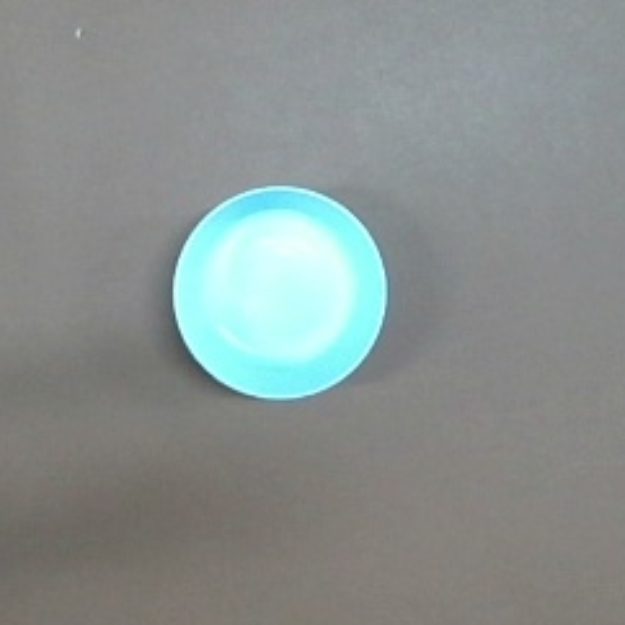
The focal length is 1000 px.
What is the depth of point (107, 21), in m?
0.58
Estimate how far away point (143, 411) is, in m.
0.62
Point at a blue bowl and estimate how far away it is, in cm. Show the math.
Location: (282, 287)
Endpoints: (174, 293), (386, 293)
Size in pixels = 386 - 174 = 212 px
Real size ≈ 12.5 cm
Depth = focal length × real size / size in pixels = 1000 × 12.5 / 212 = 59.0 cm
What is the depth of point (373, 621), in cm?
63.9
